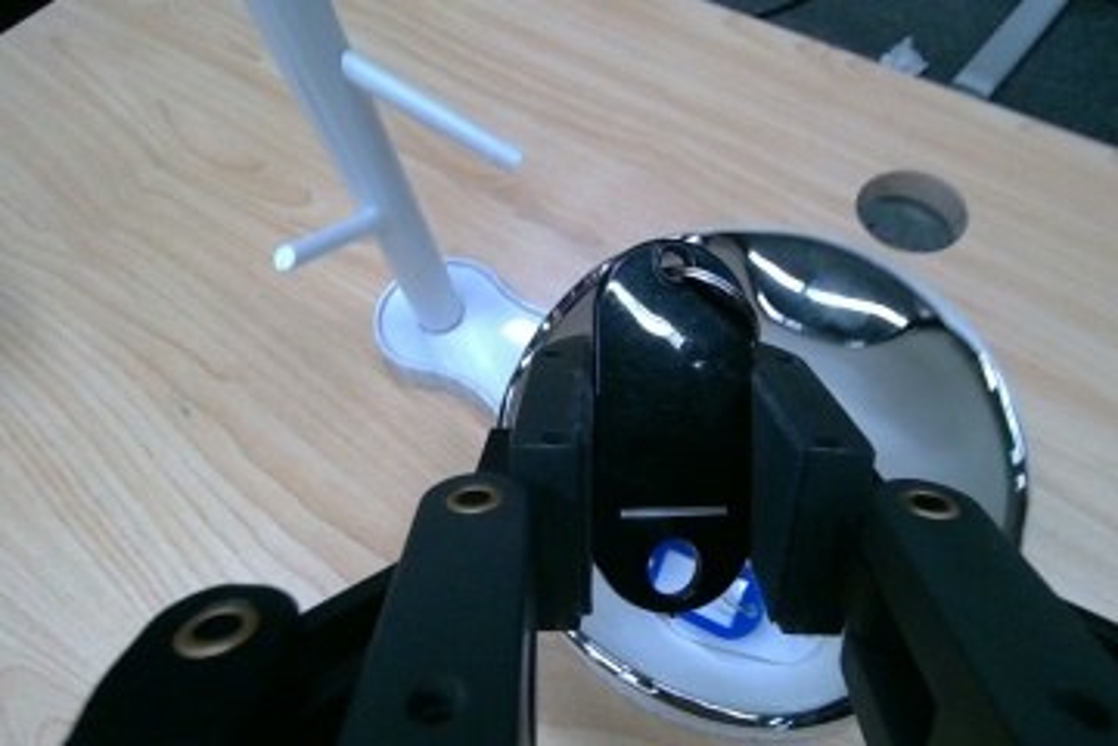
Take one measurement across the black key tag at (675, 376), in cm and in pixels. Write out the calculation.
Actual span ≈ 5.5 cm
Opposite edges: (675, 240), (675, 610)
Apparent span = 610 − 240 = 370 px
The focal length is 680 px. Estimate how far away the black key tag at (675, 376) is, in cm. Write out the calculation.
Distance from the camera = focal length × actual span ÷ apparent span = 680 × 5.5 ÷ 370 = 10.1 cm
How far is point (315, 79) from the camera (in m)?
0.180
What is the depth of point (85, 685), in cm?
24.4
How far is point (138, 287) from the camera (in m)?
0.331
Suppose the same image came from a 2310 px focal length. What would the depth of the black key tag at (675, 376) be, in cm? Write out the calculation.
Distance from the camera = focal length × actual span ÷ apparent span = 2310 × 5.5 ÷ 370 = 34.3 cm
